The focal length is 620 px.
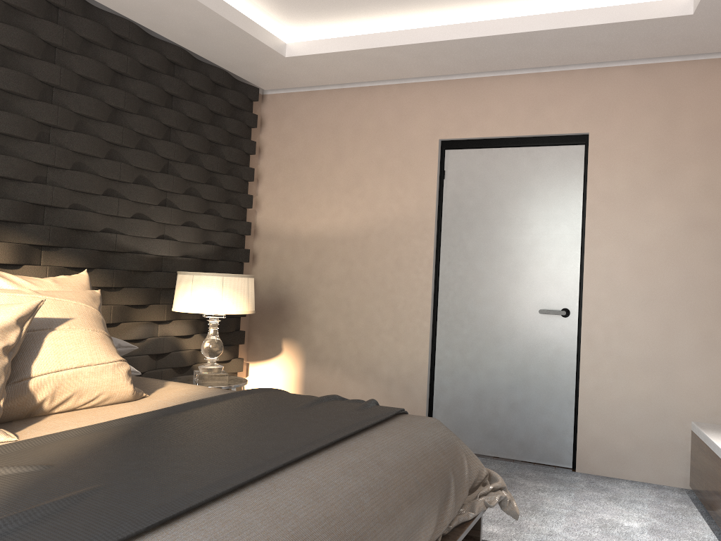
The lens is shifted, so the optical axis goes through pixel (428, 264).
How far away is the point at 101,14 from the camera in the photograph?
10.9ft

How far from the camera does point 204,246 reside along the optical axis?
4113mm

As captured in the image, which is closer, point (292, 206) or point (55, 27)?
point (55, 27)

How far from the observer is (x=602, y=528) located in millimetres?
2893

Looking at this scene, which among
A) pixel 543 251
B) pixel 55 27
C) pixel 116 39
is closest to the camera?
pixel 55 27

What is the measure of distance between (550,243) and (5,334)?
9.75ft

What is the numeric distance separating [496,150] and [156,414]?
2.82m

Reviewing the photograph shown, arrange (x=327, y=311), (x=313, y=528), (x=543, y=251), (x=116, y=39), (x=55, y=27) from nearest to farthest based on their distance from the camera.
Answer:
(x=313, y=528) → (x=55, y=27) → (x=116, y=39) → (x=543, y=251) → (x=327, y=311)

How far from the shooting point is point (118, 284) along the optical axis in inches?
136

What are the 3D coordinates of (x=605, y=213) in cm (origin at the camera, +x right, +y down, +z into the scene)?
(108, -31, 380)

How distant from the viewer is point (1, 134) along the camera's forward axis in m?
2.85

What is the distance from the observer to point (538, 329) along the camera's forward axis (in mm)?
3968

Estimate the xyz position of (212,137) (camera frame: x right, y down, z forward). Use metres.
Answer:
(-1.44, -0.85, 4.15)

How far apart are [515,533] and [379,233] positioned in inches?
88.3

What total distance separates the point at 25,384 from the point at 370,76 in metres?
2.99

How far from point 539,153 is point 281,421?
2650mm

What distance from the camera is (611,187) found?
3.79 m

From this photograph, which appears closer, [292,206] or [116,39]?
[116,39]

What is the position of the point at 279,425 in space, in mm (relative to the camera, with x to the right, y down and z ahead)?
(-470, 507, 1947)

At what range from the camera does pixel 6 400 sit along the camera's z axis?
6.00 feet

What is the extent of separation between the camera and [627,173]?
12.3 feet

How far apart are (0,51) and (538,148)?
2934mm

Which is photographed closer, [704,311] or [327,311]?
[704,311]
